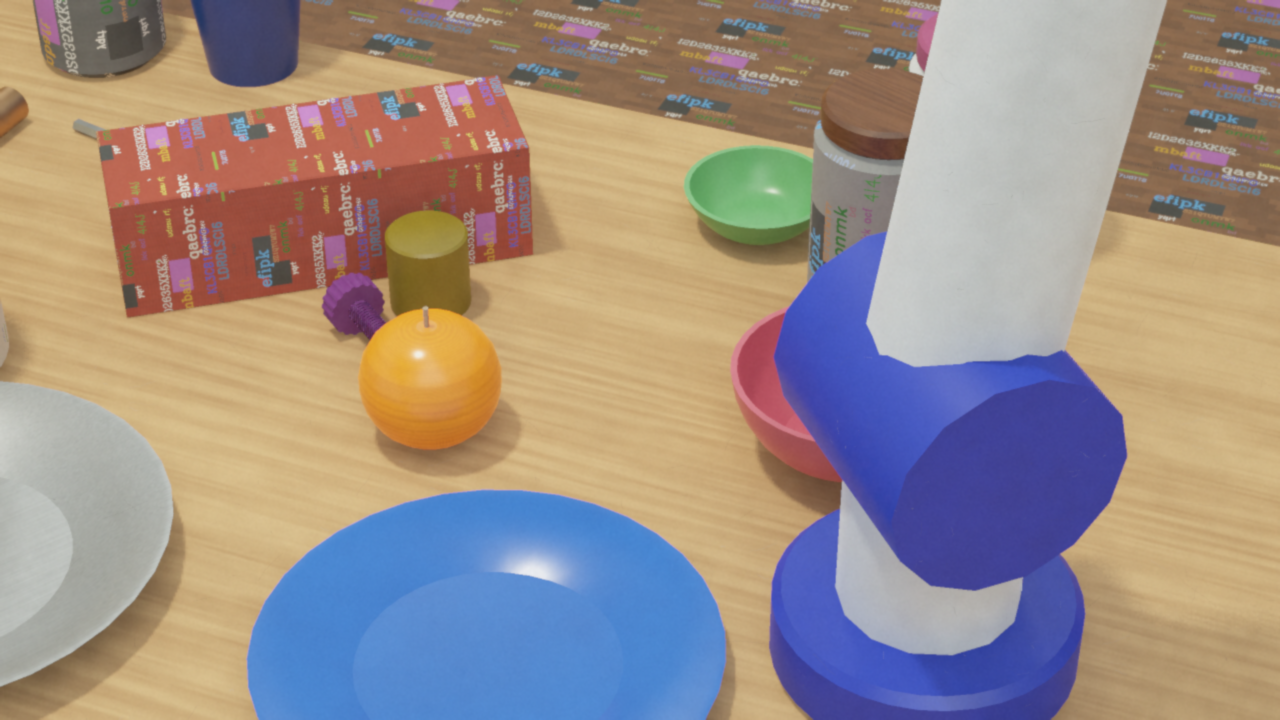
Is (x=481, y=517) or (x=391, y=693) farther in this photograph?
(x=481, y=517)

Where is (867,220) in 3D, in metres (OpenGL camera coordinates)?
(0.106, 0.065, -1.136)

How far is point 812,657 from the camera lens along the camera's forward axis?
966mm

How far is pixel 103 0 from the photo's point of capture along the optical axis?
4.429 ft

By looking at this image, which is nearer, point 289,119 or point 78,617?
point 78,617

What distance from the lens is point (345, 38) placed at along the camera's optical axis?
3279 millimetres

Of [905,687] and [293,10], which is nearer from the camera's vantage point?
[905,687]

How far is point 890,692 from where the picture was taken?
949 millimetres

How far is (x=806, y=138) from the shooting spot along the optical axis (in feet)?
10.096

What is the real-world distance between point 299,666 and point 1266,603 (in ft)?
1.347

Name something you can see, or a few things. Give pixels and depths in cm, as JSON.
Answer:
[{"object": "box", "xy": [309, 191], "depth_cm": 118.6}, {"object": "bolt", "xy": [354, 305], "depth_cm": 117.9}]

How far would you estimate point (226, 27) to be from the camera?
4.423 ft

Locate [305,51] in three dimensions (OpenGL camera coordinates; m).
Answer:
(-0.194, 0.179, -1.408)

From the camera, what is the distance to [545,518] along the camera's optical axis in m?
1.064

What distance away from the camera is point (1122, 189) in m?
2.984

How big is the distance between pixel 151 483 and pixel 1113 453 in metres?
0.427

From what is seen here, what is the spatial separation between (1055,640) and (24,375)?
51.2 cm

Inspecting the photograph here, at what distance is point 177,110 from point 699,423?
399 mm
